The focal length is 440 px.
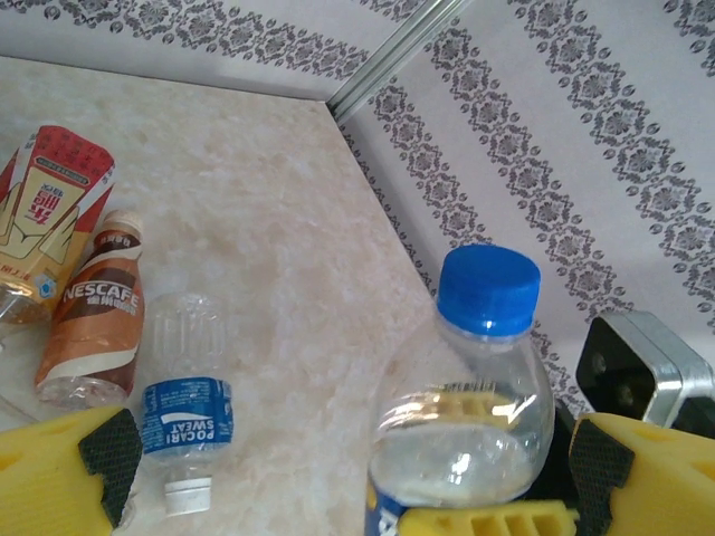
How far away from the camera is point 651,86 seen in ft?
1.816

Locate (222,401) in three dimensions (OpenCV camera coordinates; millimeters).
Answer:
(-96, 98, 331)

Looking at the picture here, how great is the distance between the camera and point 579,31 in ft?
1.920

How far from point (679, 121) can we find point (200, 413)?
63.9cm

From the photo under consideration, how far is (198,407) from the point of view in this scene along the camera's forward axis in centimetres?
31.2

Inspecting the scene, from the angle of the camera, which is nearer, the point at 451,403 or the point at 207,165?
the point at 451,403

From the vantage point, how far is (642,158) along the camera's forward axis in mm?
575

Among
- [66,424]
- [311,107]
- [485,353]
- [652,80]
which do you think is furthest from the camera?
[311,107]

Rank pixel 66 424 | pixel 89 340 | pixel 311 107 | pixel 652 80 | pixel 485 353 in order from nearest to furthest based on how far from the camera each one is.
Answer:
pixel 66 424
pixel 485 353
pixel 89 340
pixel 652 80
pixel 311 107

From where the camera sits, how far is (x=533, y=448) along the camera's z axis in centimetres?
16.0

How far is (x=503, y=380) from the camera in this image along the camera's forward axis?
142mm

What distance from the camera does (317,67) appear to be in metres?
0.689

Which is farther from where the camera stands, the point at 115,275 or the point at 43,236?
the point at 115,275

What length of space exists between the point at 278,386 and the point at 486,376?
1.091 feet

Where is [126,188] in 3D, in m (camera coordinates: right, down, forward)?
(-0.215, -0.080, 0.421)

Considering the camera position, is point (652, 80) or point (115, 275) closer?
point (115, 275)

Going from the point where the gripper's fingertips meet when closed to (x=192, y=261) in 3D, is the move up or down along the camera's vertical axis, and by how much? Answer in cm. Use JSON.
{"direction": "up", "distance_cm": 4.4}

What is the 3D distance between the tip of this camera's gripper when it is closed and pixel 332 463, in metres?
0.385

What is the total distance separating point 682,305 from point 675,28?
34.9 centimetres

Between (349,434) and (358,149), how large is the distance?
539 millimetres

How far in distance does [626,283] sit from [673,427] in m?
0.535

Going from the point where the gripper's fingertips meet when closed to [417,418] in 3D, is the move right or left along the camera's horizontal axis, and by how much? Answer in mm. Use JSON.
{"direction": "right", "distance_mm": 21}

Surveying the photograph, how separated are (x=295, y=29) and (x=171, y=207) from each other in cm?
31.3

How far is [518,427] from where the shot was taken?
0.154 metres

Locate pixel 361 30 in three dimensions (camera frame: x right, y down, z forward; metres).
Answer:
(0.017, -0.363, 0.658)

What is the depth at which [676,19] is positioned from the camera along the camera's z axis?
52.6cm

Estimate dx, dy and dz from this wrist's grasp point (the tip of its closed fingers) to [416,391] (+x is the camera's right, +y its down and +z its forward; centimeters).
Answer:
(2.0, 0.4, 4.6)
